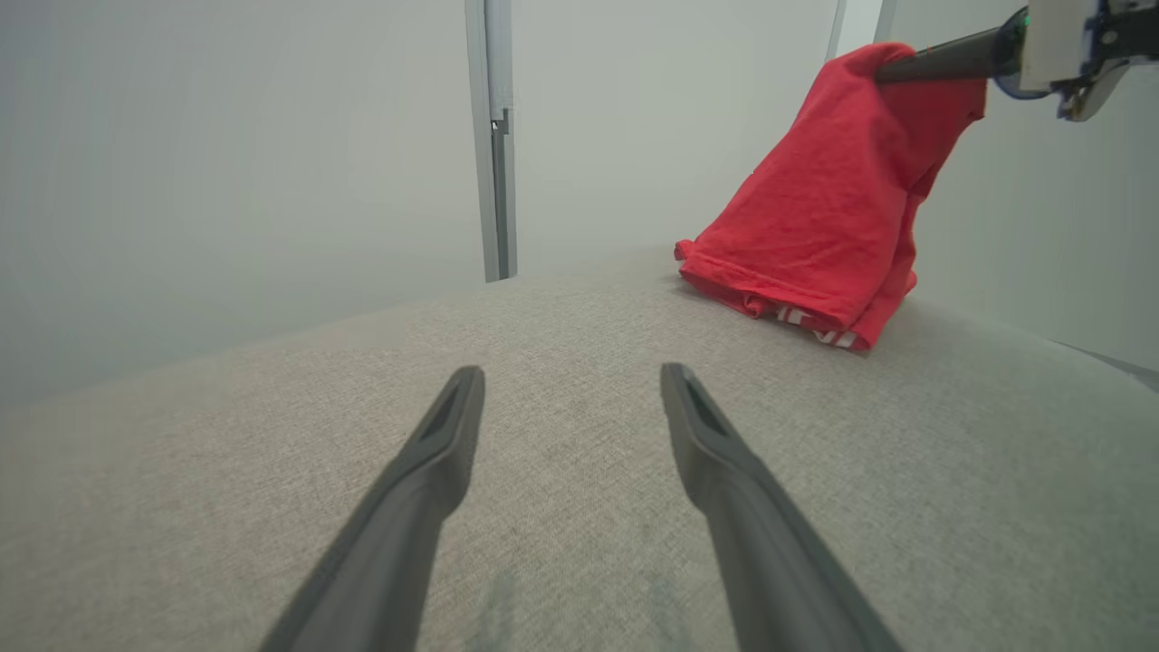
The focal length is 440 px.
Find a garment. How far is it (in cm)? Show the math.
Location: (834, 217)
Edge pixels: (773, 316), (892, 42)
Apparent size = √((892 − 773)² + (316 − 42)²) = 299 px
Actual size ≈ 19.2 cm
Depth = focal length × actual size / apparent size = 440 × 19.2 / 299 = 28.3 cm
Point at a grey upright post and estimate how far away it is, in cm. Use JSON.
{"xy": [493, 135], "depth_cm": 65.6}
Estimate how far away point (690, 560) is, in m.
0.146
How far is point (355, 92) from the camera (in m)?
0.514
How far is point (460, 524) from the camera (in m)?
0.155
